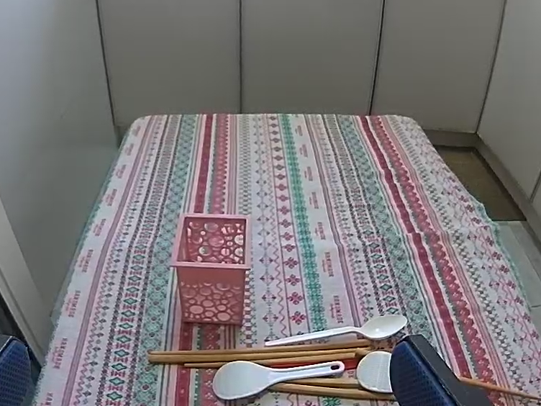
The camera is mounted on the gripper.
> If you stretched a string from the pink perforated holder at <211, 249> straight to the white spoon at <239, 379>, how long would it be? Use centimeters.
About 15.0 centimeters.
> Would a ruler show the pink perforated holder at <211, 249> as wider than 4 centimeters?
Yes
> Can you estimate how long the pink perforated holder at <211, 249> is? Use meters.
0.120 meters.
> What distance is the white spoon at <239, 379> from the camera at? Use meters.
It's about 0.428 meters away.
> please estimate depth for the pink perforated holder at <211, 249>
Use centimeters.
49.9 centimeters, roughly.
